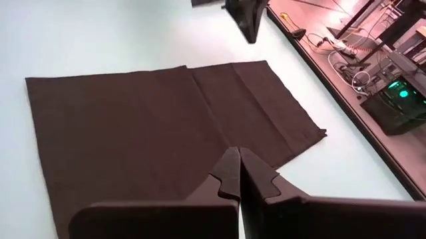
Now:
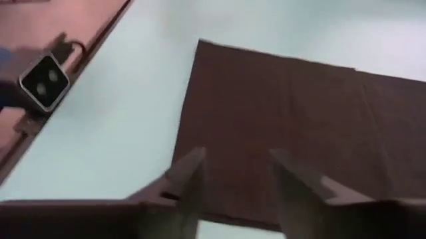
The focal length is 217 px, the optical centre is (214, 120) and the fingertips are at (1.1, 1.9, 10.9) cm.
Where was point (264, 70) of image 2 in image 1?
[110, 91]
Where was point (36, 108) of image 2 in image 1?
out of view
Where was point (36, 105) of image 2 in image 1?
out of view
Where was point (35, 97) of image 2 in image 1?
out of view
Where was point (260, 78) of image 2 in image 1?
[109, 101]
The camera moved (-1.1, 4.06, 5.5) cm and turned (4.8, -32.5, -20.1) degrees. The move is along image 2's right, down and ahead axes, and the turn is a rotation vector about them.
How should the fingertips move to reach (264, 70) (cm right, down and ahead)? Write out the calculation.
Match in image 1: (110, 91)
Lens distortion: small
Without the rotation = (110, 91) rotated by (-4.8, 32.5, 20.1) degrees = (250, 101)
Shift in y = 101 − 70 = 31 px
Pixels from centre = 101 − 120 = -19 px
Depth = (focal length × move down − pixels from centre × move ahead) / shift = (217 × 4.06 − (-19) × 5.5) / 31 = (881.02 − (-104.5)) / 31 = 985.52 / 31 = 31.8 cm
Right of the camera ≈ 7.4 cm
Down from the camera ≈ -7.5 cm
From the fingertips = (right, down, depth) − fingertips = (7.4, -7.5, 31.8) − (1.1, 1.9, 10.9) = (6.3, -9.4, 20.9) cm
Between the fingers? no
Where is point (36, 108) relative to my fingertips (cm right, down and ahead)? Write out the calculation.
Match in image 1: out of view, so can't triangulate
Depth ≈ 20.7 cm
Right of the camera ≈ -17.2 cm
Down from the camera ≈ -1.2 cm
From the fingertips = (right, down, depth) − fingertips = (-17.2, -1.2, 20.7) − (1.1, 1.9, 10.9) = (-18.3, -3.1, 9.8) cm
Between the fingers? no
